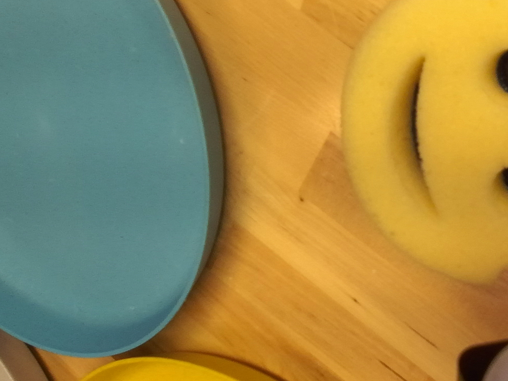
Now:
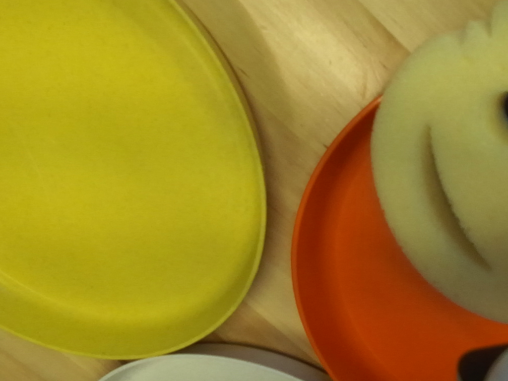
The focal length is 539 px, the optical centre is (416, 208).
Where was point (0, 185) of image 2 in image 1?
out of view
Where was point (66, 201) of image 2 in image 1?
out of view
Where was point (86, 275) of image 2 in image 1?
out of view
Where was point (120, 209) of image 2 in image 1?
out of view
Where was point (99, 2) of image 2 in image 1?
out of view
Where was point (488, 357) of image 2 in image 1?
on the gripper
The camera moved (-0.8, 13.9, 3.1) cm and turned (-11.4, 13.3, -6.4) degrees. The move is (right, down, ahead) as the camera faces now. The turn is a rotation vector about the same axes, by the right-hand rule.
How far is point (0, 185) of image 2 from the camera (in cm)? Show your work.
In image 1: out of view, so can't triangulate
Depth by eye: about 30.7 cm
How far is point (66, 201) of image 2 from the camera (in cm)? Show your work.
In image 1: out of view, so can't triangulate
Depth by eye: about 30.3 cm
